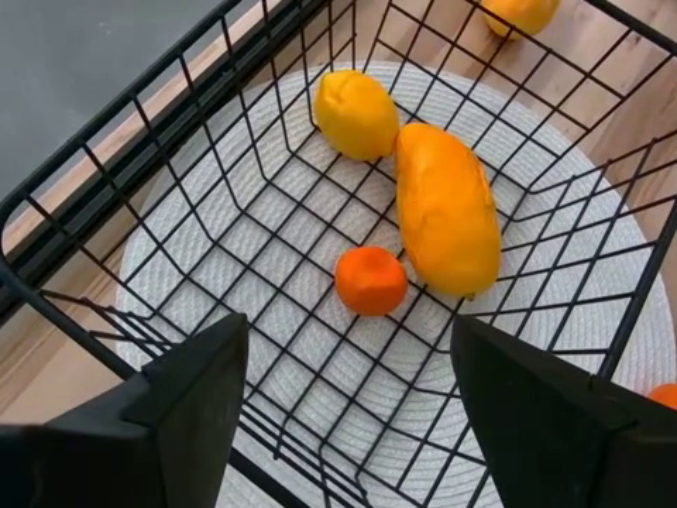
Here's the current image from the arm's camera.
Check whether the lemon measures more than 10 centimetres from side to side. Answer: No.
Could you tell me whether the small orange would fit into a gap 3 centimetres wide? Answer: No.
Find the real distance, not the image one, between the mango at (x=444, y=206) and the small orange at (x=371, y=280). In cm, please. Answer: 6.0 centimetres.
